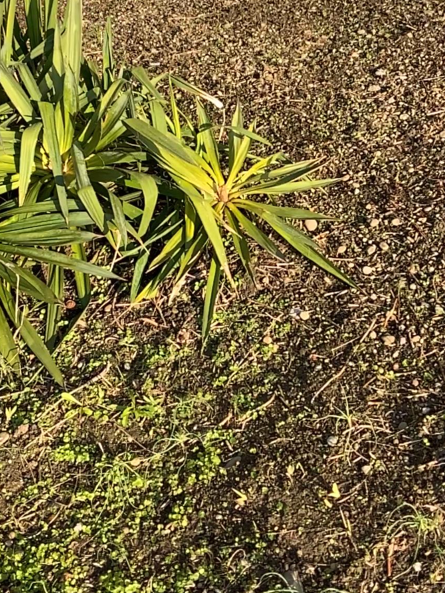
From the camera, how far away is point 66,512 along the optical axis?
5.54 feet

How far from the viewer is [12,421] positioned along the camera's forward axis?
6.21 ft

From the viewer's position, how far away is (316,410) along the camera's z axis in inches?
70.7

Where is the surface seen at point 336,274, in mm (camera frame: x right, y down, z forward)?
(296, -59, 2145)

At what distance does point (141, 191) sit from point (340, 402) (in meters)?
0.80

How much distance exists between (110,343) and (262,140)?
997 millimetres

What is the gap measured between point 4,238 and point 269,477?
3.07ft

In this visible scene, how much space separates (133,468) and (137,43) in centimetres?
236

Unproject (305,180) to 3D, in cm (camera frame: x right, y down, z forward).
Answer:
(24, -33, 233)

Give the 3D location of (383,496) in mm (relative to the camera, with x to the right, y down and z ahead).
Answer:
(303, 374, 1599)

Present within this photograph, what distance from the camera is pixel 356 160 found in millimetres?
2618

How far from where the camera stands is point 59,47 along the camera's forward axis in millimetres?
2228

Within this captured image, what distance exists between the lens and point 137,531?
1635 millimetres

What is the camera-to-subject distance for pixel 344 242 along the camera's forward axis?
225 centimetres

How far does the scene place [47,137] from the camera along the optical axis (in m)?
2.21

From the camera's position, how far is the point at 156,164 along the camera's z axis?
226 cm
